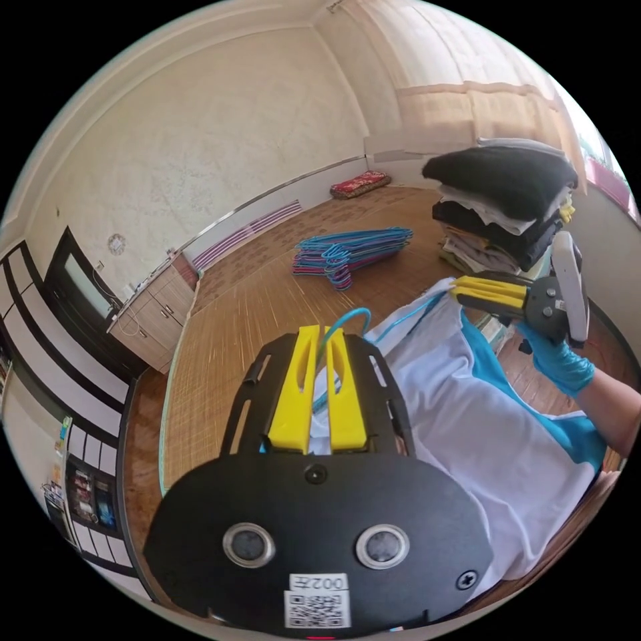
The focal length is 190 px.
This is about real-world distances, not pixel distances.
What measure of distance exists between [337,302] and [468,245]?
444mm

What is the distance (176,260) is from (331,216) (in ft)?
4.63

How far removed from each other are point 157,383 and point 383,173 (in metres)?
3.42

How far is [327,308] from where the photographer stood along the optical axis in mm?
593

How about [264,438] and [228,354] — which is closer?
[264,438]

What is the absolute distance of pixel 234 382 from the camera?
1.703ft

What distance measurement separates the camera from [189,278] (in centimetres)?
145.6

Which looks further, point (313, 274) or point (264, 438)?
point (313, 274)

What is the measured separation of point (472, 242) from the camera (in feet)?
1.30

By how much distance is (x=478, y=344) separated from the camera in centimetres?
31.4

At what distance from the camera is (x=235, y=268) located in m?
1.29

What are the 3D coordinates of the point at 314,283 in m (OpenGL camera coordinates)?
(-0.031, 0.163, -0.722)

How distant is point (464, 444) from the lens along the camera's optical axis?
8.54 inches

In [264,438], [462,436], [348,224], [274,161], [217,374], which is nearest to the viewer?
[264,438]

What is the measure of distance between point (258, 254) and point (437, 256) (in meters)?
1.18

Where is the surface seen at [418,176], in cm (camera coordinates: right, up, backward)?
(84.6, 130.6, -121.9)

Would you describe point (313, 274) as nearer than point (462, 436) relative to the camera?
No

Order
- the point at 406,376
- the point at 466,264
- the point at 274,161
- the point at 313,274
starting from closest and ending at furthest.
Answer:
the point at 406,376
the point at 466,264
the point at 313,274
the point at 274,161

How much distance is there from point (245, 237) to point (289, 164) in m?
0.88

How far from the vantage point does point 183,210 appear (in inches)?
51.23

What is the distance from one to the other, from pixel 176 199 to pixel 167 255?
56.8cm

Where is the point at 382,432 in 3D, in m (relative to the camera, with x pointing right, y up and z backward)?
(0.022, -0.040, -0.061)

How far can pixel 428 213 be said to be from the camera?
33.17 inches
